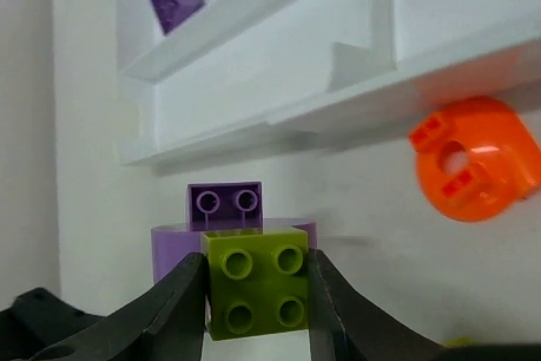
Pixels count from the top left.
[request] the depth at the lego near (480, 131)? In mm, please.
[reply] Its depth is about 165 millimetres.
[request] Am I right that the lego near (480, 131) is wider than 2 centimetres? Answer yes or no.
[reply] Yes.
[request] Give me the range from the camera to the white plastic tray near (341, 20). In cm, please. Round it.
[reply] Roughly 23 centimetres.
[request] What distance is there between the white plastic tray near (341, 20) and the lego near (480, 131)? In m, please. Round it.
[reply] Close to 0.10 metres.
